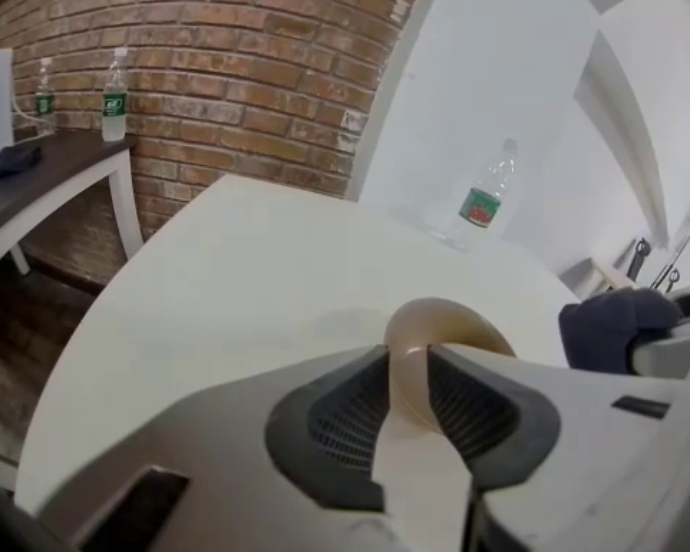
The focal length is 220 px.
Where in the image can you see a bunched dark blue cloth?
(613, 326)

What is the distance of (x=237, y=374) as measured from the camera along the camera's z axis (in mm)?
141

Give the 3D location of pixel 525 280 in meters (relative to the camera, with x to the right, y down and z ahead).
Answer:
(0.363, 0.021, 0.344)

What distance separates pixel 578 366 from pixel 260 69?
664 mm

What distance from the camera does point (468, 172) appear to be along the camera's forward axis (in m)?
0.358

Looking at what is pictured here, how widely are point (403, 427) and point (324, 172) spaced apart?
0.552 metres

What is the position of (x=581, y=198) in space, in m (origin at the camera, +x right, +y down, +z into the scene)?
(1.086, -0.330, 0.581)

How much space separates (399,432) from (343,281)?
149 millimetres

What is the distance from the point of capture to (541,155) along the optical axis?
0.319 meters

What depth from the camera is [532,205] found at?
60.9cm

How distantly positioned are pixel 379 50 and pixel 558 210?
961 millimetres

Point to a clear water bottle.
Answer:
(488,204)

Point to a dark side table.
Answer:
(53, 159)

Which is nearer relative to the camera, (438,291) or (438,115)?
(438,291)

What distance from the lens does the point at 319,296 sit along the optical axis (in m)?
0.211

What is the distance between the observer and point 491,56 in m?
0.201

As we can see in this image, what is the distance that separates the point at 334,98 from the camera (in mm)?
404

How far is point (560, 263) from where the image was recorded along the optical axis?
2.897 ft

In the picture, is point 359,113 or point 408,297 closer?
point 408,297

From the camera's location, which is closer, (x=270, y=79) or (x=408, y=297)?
(x=408, y=297)

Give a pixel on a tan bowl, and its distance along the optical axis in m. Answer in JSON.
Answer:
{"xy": [446, 326], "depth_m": 0.164}
